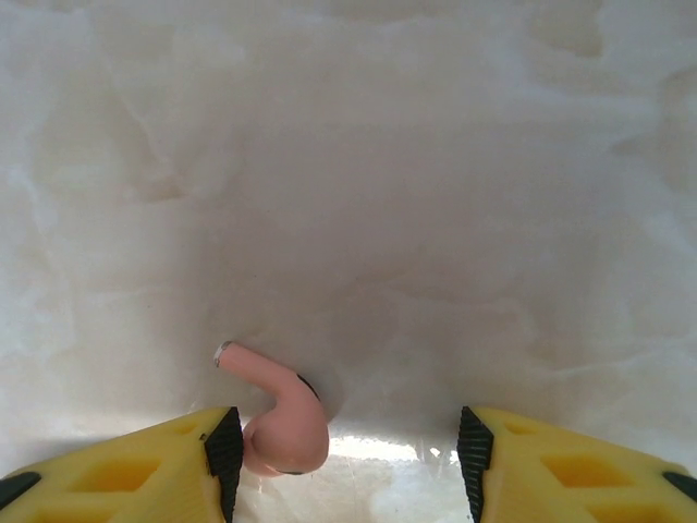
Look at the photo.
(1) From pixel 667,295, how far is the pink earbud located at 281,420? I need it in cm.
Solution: Somewhere around 8.2 centimeters.
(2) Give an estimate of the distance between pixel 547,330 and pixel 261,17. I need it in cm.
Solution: Around 8.5 centimeters.
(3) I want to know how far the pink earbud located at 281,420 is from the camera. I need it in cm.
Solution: Estimated at 9.2 centimeters.
